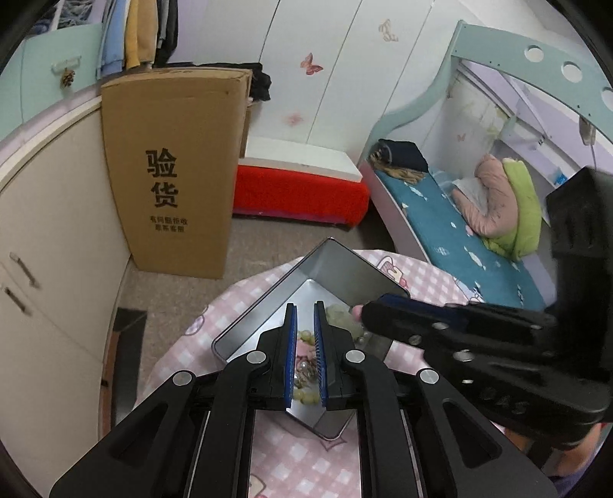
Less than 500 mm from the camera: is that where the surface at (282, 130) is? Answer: No
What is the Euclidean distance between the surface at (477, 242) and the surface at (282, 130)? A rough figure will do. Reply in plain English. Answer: Best guess: 1339 mm.
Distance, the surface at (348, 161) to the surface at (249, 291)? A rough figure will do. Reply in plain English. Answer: Just about 1288 mm.
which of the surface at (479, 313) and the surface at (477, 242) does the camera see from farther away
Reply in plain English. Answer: That would be the surface at (477, 242).
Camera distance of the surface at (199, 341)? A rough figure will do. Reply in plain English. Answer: Depth: 186 mm.
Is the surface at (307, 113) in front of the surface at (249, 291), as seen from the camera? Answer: No
